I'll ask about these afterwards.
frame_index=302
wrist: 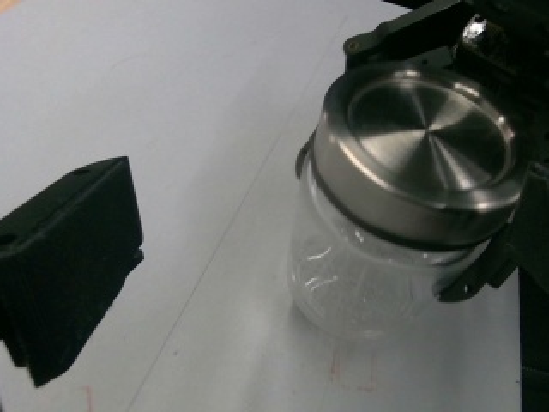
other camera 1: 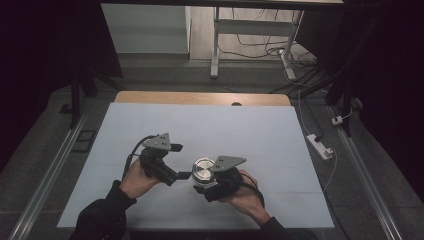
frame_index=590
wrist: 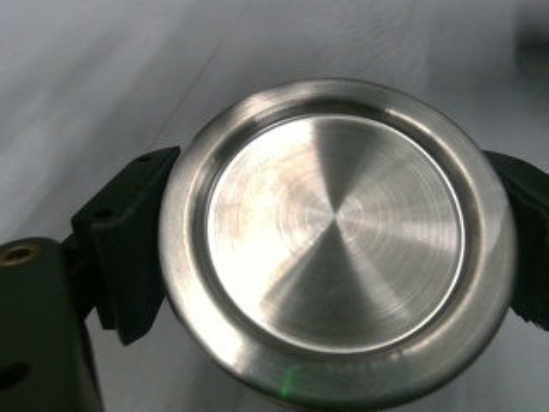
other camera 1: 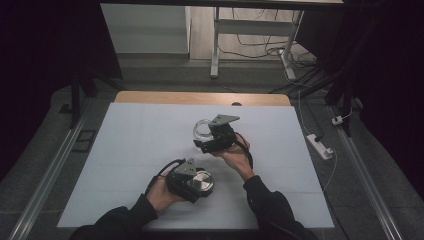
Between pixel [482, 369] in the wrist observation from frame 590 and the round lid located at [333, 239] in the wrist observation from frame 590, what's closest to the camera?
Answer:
the round lid located at [333, 239] in the wrist observation from frame 590
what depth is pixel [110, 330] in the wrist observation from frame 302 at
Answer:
21.3 cm
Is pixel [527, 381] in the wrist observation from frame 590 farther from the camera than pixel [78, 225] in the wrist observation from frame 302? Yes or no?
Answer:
yes
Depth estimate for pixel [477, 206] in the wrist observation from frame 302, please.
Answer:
10.0 cm
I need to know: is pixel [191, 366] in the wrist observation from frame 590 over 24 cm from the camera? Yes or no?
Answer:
no
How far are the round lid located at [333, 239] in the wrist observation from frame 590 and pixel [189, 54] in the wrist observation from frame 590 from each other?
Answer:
15.7 cm
